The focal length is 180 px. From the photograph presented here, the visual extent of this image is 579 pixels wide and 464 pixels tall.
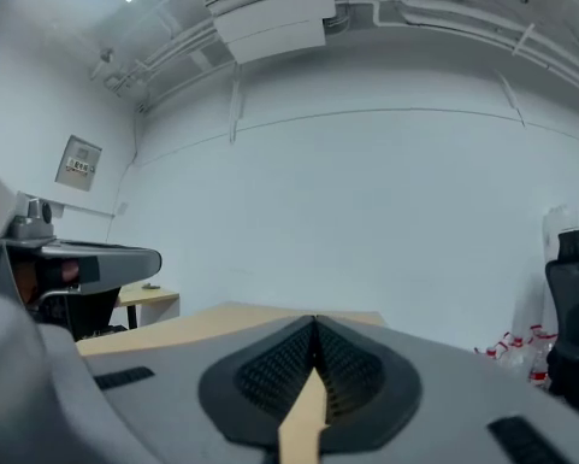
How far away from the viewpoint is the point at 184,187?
1417mm

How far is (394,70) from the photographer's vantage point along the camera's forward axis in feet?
3.16

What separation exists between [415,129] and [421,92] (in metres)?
0.37

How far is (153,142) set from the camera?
1704 millimetres

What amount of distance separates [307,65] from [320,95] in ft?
1.38

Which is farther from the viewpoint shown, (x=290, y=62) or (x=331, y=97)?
(x=290, y=62)

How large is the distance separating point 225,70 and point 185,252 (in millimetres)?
1734

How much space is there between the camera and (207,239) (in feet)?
4.18

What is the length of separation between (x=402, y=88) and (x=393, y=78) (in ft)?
0.40

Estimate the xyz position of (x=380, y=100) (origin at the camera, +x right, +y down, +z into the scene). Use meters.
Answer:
(0.598, -0.904, 0.977)

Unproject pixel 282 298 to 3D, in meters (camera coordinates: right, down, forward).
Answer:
(-0.048, 0.391, 1.046)

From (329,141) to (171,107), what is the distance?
1915 millimetres

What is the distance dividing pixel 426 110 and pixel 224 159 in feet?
4.88

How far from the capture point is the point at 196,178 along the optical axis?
1.38 m

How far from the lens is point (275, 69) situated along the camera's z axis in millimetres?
1306

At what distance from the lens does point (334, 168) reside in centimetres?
103.2

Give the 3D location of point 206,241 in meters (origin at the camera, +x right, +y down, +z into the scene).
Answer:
(-0.598, 0.069, 1.275)

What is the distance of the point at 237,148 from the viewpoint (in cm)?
128.3

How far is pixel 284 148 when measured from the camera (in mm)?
1156

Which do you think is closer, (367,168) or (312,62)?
(367,168)
